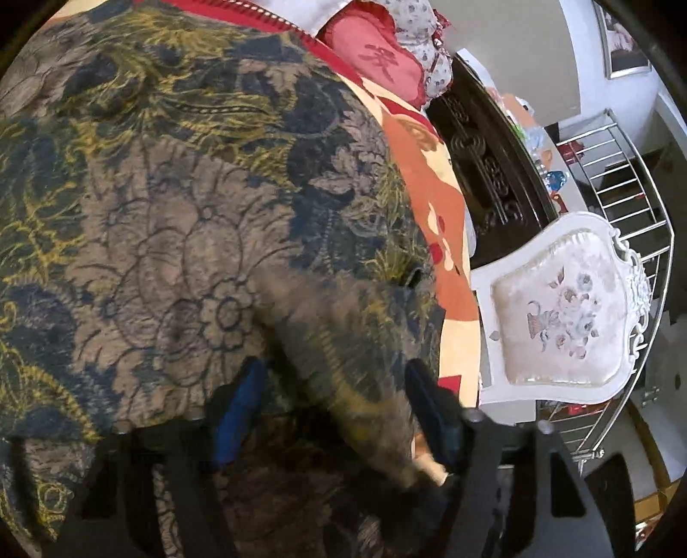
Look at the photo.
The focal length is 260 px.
Of pixel (x=220, y=305) and pixel (x=422, y=141), the shallower in depth is pixel (x=220, y=305).
Looking through the camera, pixel (x=443, y=147) is about 0.424 m away.
Pixel (x=454, y=197) appears at a camera distance of 0.436 m.
Pixel (x=226, y=338) appears at a camera distance of 0.118 m.
Seen from the camera, pixel (x=108, y=283) lies at a depth of 0.082 m.
